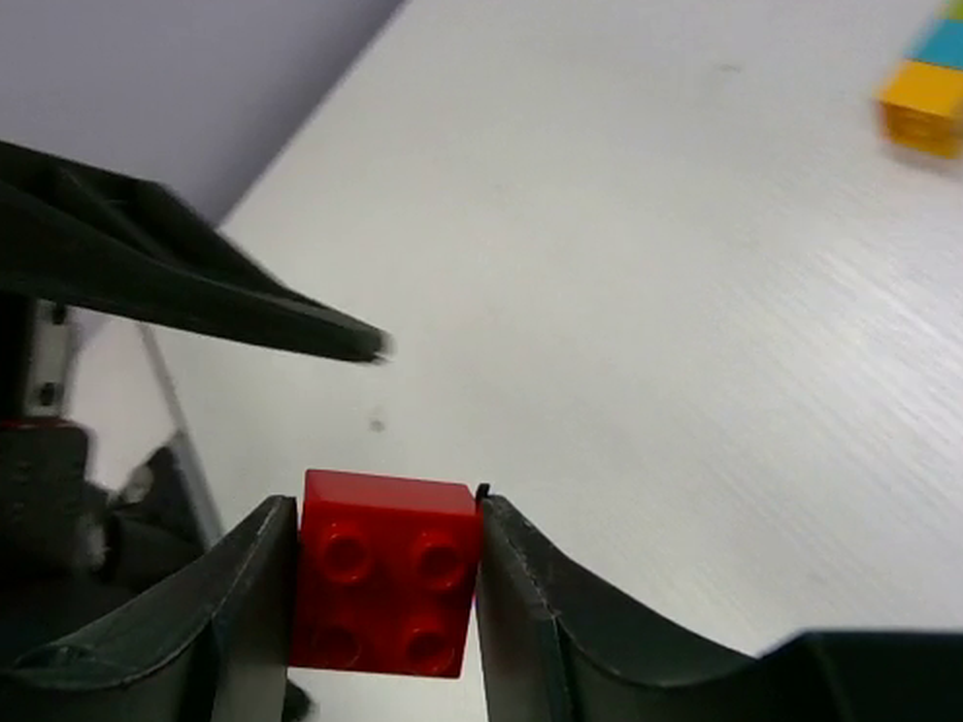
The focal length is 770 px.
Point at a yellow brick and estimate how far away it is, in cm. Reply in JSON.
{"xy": [936, 107], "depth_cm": 29.8}
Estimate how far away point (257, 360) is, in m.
0.576
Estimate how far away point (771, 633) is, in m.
0.300
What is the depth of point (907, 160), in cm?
32.8
